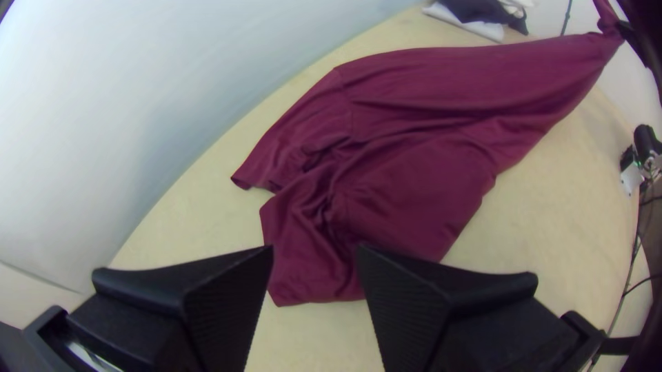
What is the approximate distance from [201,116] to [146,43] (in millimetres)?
218

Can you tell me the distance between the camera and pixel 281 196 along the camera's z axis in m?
0.30

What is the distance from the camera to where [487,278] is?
48mm

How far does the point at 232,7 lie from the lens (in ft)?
1.14

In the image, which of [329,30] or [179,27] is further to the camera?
[329,30]

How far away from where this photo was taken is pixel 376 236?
26.1cm

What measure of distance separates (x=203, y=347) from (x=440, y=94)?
38.9 centimetres

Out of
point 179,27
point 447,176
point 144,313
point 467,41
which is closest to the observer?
point 144,313

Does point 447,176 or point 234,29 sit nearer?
point 447,176

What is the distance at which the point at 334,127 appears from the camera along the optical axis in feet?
1.08

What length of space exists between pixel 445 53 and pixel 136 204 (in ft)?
2.50

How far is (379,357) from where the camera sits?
0.21m

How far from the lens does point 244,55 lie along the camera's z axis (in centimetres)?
44.4

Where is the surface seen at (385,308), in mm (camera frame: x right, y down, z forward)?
(26, 42, 75)

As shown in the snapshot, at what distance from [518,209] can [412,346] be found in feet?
0.94

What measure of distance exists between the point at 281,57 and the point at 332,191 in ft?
1.31

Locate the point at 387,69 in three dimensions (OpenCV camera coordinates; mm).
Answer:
(123, -205, 352)

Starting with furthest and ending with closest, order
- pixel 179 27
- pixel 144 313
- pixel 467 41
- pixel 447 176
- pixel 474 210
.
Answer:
pixel 467 41 → pixel 179 27 → pixel 447 176 → pixel 474 210 → pixel 144 313

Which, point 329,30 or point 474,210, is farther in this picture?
point 329,30

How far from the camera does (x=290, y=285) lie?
26.7cm

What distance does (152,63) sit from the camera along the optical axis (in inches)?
12.73

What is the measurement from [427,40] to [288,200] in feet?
1.43

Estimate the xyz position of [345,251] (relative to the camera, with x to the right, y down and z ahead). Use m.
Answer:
(0.035, 0.069, 0.262)
